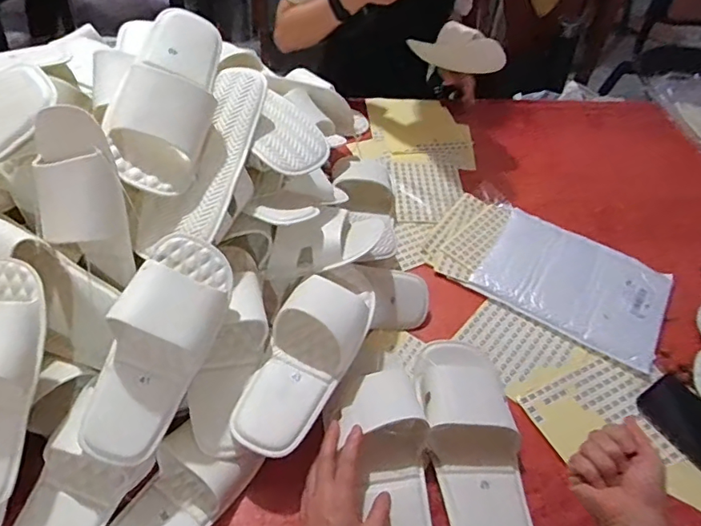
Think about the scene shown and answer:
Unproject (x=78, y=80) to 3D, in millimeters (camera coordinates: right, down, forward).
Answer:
(-373, -250, 704)

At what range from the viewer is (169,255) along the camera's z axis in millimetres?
557

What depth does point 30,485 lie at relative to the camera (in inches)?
21.25

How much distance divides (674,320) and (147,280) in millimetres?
737

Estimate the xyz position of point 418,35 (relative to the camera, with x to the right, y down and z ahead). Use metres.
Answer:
(0.138, -0.461, 1.044)

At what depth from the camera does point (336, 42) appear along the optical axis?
1229 mm

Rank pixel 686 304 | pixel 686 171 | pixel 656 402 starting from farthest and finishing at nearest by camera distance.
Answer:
pixel 686 171 → pixel 686 304 → pixel 656 402

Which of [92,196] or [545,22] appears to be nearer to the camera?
[92,196]

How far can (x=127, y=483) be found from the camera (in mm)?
541

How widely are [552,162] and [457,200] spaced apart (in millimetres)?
261

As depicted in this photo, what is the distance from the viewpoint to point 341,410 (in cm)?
60.8

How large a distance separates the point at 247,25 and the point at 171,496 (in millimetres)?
2551

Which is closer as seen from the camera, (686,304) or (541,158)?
(686,304)

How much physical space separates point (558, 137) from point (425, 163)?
294 mm

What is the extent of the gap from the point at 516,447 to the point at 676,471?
0.199m

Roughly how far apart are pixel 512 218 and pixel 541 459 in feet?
1.355

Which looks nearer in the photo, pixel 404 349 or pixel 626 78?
pixel 404 349

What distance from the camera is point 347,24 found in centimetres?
115.4

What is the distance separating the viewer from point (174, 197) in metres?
0.586

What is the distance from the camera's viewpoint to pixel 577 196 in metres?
1.014

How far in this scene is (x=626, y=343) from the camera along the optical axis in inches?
29.02

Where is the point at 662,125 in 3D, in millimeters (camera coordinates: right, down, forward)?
(677, -298, 1115)

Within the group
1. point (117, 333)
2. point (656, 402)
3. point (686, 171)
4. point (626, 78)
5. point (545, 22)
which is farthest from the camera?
point (626, 78)
